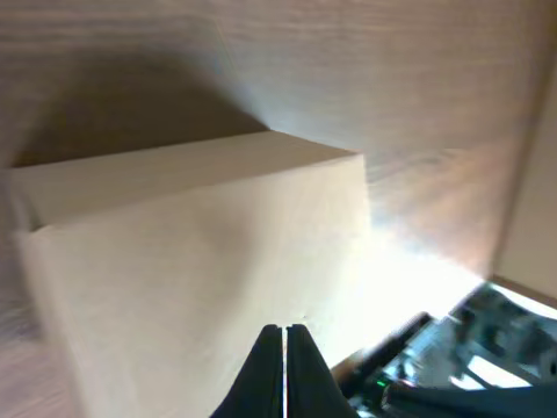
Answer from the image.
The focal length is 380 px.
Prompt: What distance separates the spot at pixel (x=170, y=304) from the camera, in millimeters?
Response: Approximately 189 millimeters

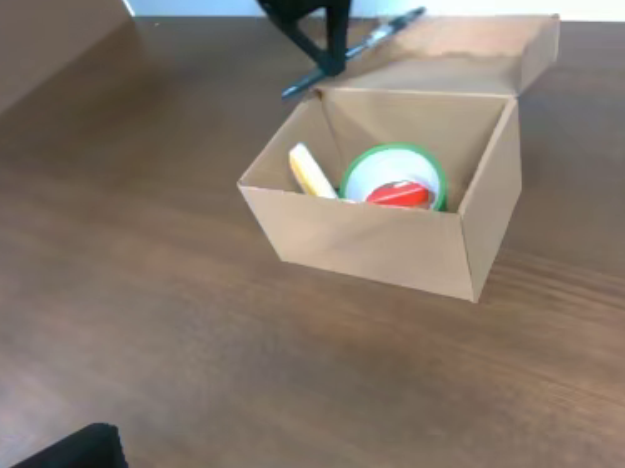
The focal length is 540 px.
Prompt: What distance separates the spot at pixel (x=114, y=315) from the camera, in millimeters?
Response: Approximately 543 millimeters

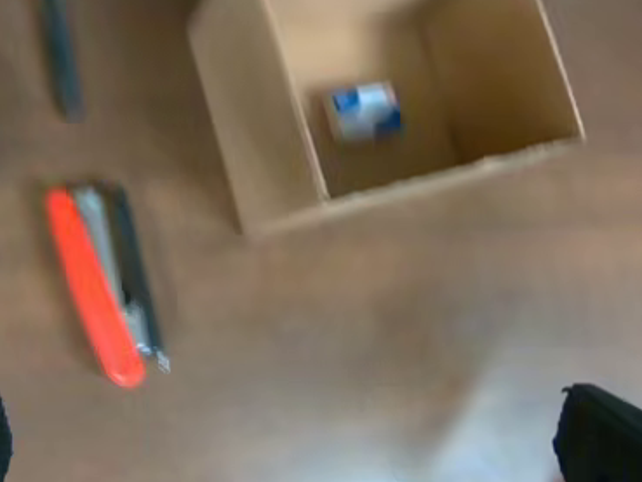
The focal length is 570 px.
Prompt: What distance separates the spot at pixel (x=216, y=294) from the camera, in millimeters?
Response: Approximately 326 millimeters

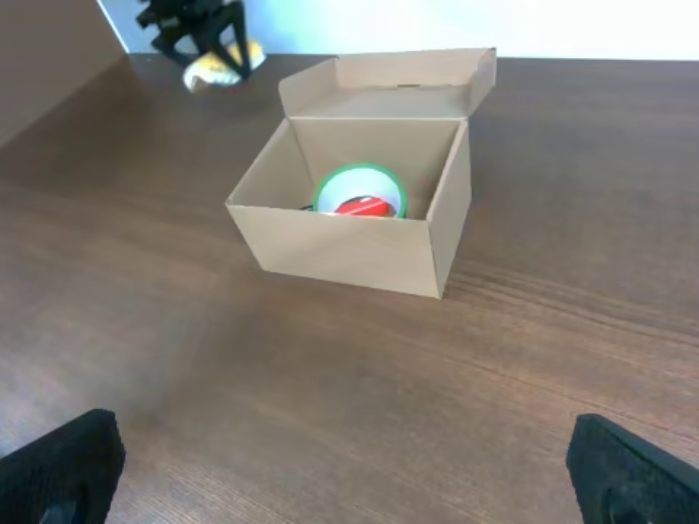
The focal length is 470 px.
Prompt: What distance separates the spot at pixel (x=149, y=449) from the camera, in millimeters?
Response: Approximately 397 millimeters

